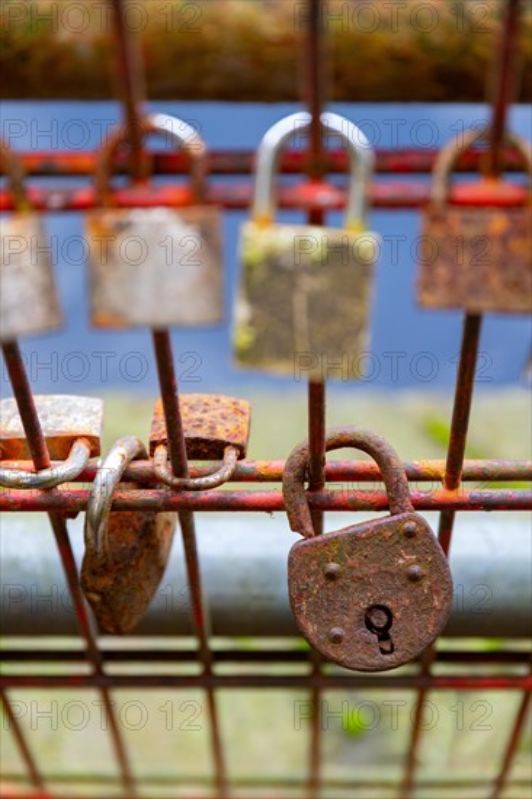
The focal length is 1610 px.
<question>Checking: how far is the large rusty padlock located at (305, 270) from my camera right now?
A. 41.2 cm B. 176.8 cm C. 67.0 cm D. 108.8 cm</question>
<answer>A. 41.2 cm</answer>
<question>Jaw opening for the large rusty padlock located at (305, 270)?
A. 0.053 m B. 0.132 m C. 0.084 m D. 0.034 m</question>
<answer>D. 0.034 m</answer>
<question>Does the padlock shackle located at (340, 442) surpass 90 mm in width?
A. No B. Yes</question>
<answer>A. No</answer>
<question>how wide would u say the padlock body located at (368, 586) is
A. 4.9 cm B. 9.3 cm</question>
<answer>A. 4.9 cm</answer>
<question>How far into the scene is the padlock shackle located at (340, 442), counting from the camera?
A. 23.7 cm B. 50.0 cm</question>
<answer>B. 50.0 cm</answer>
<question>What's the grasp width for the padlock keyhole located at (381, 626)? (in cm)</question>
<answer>0.8 cm</answer>
